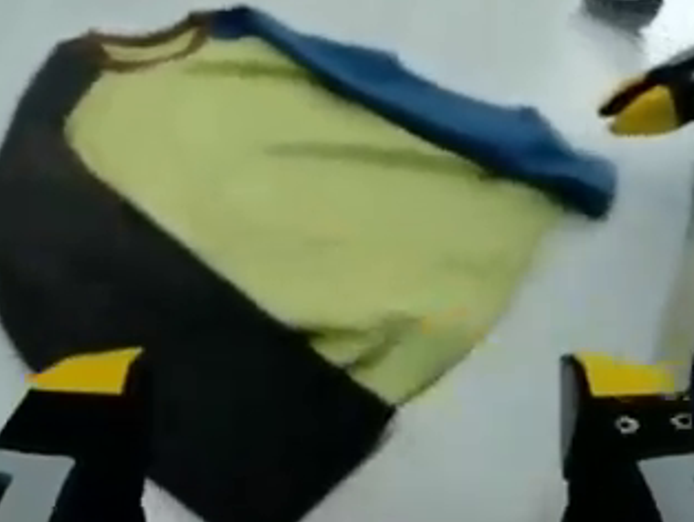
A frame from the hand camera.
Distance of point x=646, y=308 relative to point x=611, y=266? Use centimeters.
3.8 cm
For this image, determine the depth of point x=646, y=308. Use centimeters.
23.5 cm
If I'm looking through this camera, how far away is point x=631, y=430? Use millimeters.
80 mm
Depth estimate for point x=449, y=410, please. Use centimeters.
22.5 cm
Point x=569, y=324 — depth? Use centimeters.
24.4 cm
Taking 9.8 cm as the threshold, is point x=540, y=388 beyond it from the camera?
yes
